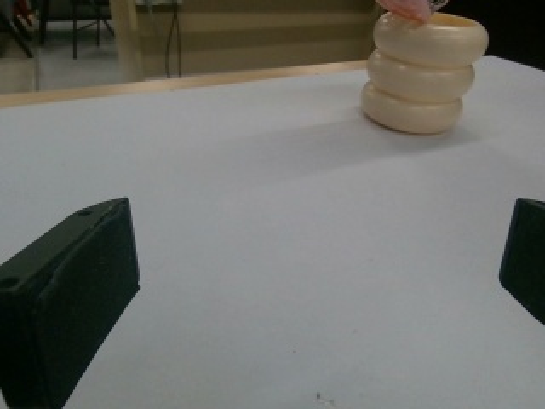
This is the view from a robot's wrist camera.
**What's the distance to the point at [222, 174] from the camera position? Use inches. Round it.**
Close to 11 in.

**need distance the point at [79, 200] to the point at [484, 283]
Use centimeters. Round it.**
The distance is about 26 cm.

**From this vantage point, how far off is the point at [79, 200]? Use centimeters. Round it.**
Maybe 25 cm.

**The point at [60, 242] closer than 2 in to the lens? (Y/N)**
N

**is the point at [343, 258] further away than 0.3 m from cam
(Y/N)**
N

